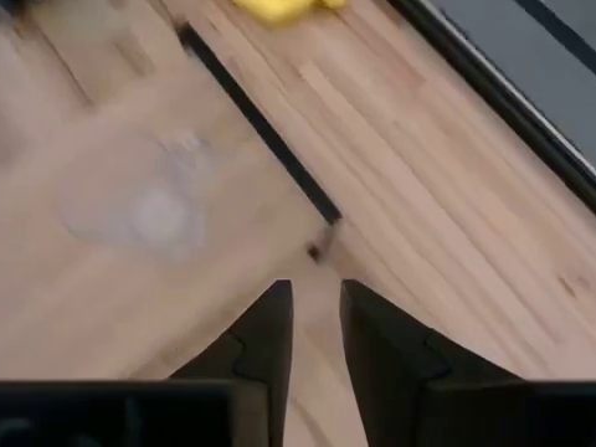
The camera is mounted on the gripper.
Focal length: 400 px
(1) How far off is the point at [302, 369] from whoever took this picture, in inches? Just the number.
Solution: 16.5
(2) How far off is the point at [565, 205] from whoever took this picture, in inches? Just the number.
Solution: 18.7
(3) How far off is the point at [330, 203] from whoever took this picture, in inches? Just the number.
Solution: 12.5
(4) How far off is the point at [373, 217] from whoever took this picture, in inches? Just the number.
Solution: 18.4
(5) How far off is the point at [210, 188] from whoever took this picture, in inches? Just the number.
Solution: 12.7
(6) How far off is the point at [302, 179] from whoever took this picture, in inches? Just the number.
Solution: 12.8
